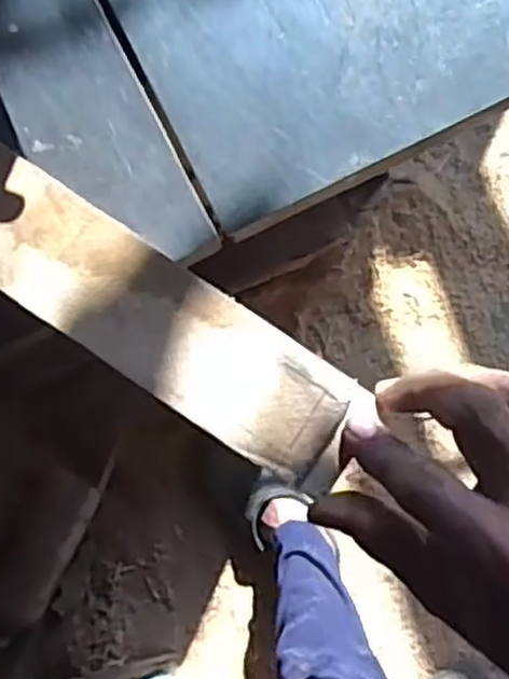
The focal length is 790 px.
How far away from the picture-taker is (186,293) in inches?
13.33

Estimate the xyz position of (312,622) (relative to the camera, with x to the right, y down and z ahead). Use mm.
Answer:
(67, 320, 932)

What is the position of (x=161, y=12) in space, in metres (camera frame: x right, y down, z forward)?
(-0.046, -0.162, 0.378)

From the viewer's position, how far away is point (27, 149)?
0.376m

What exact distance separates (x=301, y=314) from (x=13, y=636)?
61.5 cm

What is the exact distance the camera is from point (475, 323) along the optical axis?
4.059 feet

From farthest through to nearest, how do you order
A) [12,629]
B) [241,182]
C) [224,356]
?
[12,629] → [241,182] → [224,356]

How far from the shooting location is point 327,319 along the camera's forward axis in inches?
48.74

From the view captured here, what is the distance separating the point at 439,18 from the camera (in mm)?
373

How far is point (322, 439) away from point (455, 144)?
1.036 metres

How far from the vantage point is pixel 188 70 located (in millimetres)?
376

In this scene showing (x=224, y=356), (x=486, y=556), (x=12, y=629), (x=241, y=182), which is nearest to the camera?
(x=486, y=556)

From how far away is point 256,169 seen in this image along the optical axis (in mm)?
373

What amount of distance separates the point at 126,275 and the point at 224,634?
99.4 cm

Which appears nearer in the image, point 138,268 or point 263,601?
point 138,268

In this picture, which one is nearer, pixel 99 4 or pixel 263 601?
pixel 99 4

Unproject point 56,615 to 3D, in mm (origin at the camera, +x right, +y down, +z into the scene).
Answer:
(-283, 394, 1190)

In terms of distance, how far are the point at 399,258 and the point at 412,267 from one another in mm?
26

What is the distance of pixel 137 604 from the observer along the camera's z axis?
1.233 m

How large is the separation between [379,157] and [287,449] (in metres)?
0.145

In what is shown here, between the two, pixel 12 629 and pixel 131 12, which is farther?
pixel 12 629

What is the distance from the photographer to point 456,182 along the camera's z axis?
125.2 cm

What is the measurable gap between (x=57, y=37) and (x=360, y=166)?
6.36 inches
